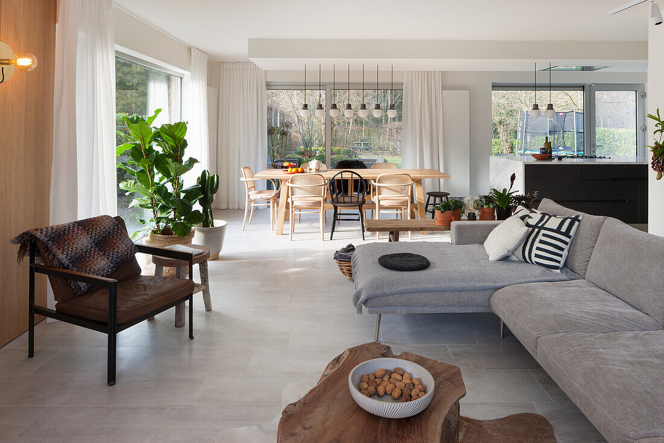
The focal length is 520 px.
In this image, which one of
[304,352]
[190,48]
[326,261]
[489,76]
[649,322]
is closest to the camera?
[649,322]

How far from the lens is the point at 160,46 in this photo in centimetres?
664

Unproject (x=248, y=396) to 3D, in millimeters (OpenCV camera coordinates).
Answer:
(-411, 858, 2545)

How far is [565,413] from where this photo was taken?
237 centimetres

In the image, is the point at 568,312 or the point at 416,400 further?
the point at 568,312

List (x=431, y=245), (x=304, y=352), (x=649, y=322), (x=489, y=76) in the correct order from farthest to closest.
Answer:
(x=489, y=76), (x=431, y=245), (x=304, y=352), (x=649, y=322)

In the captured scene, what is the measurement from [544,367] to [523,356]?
0.78 metres

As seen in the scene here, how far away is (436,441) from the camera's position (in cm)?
154

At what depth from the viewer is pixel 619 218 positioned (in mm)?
6520

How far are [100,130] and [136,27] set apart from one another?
1.95 meters

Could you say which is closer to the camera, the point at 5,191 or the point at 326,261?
the point at 5,191

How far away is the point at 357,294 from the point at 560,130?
7.74 m

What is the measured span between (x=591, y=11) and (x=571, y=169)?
1.82 m

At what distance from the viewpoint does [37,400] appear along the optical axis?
8.15ft

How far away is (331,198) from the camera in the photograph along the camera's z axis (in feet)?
23.5

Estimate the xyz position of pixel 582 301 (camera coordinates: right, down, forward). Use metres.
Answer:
(1.30, 0.41, 2.68)

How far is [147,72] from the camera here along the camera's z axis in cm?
661

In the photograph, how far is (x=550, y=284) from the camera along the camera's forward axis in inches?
118

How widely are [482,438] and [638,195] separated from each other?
549cm

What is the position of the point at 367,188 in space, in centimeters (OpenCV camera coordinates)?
(58, -53, 841)

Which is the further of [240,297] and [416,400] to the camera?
[240,297]

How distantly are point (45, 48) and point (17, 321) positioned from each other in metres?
1.87

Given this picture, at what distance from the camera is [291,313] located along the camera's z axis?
378 cm
